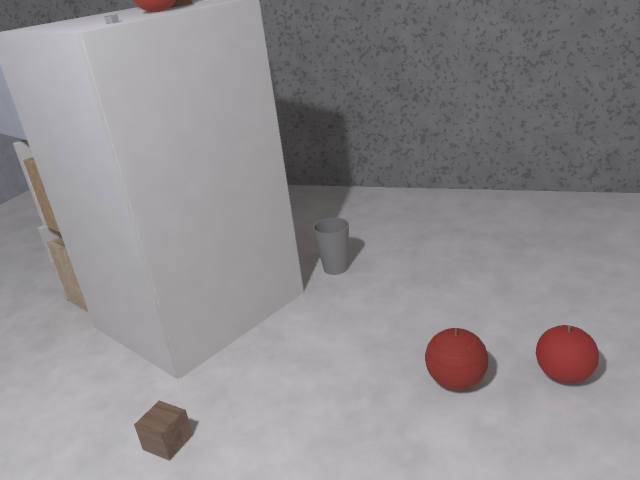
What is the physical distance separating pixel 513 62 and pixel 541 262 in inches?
17.57

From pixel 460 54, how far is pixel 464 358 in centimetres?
75.3

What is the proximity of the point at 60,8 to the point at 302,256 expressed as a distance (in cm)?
97.7

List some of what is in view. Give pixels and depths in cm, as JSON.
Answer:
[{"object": "block", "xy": [163, 430], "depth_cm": 71.5}]

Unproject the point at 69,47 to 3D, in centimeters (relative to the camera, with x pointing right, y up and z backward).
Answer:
(-29.1, 22.4, -67.1)

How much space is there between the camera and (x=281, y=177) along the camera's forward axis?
941mm

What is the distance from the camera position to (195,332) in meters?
0.876

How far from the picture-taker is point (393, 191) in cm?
141.8

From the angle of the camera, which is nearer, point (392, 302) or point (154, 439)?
point (154, 439)

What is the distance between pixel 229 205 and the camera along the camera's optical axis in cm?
87.1

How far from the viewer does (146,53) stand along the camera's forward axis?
71.4 centimetres

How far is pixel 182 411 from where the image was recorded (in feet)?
2.433

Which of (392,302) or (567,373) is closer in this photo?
(567,373)

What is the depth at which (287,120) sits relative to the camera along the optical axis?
145.3 cm

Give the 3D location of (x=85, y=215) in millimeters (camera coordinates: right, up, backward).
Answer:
(-343, 36, -845)

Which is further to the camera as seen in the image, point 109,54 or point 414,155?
point 414,155

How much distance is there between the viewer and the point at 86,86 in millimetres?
683

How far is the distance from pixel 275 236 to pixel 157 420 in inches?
13.92
